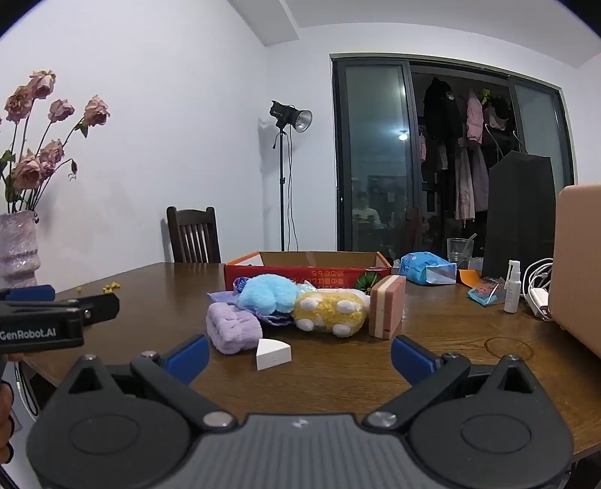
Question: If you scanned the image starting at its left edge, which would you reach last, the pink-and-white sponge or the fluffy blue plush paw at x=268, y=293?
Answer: the pink-and-white sponge

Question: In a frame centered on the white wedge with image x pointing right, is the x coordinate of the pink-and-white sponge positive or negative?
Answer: positive

